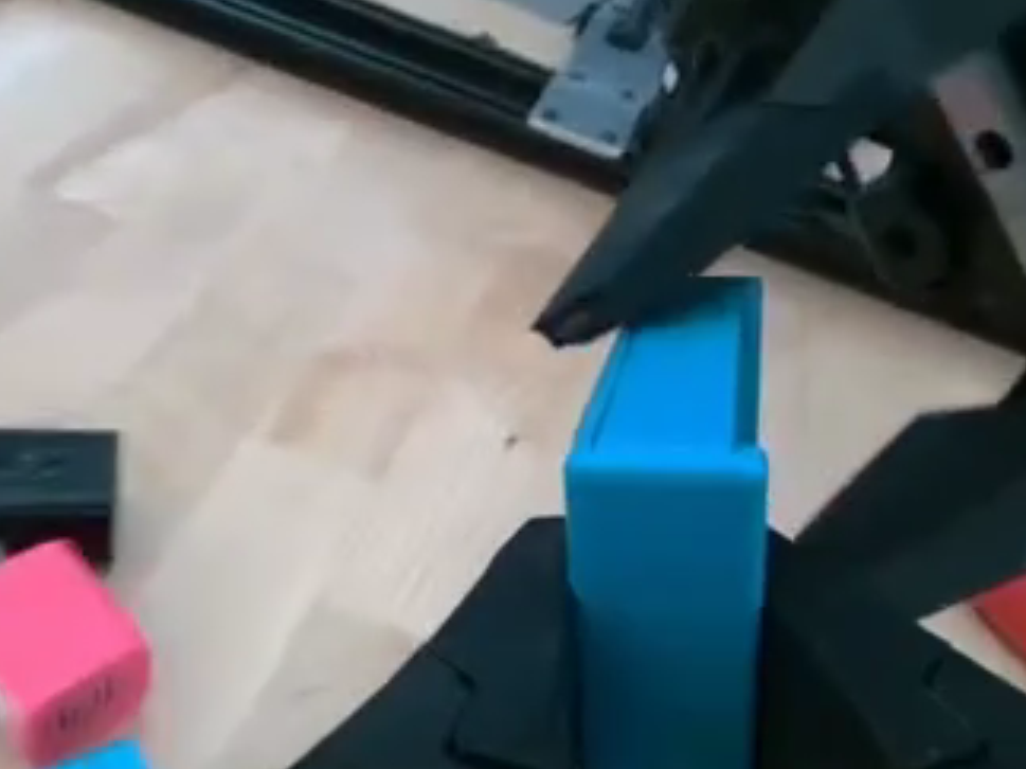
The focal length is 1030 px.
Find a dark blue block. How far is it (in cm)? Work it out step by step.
Location: (671, 459)
Edges: (570, 544), (763, 544)
Apparent size = 763 − 570 = 193 px
Actual size ≈ 1.5 cm
Depth = focal length × actual size ÷ apparent size = 1030 × 1.5 ÷ 193 = 8.0 cm
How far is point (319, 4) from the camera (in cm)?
54.3
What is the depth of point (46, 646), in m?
0.238
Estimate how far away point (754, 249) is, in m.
0.510
